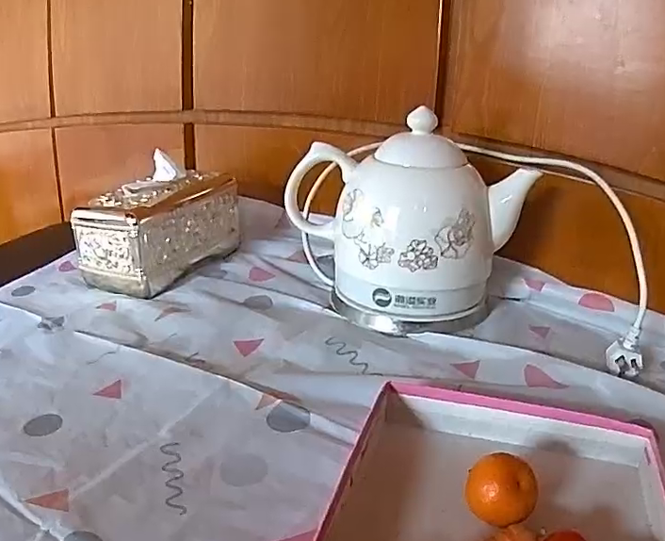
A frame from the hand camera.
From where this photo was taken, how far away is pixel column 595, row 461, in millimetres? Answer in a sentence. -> The camera sees pixel column 595, row 461 at a depth of 341 mm.
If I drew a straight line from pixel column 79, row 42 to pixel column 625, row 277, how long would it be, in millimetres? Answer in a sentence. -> A straight line from pixel column 79, row 42 to pixel column 625, row 277 would be 911 mm long.
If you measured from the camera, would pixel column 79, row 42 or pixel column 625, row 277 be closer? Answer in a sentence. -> Comparing pixel column 79, row 42 with pixel column 625, row 277, the nearer to the camera is pixel column 625, row 277.
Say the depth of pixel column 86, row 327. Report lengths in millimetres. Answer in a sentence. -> The distance from the camera to pixel column 86, row 327 is 528 mm.
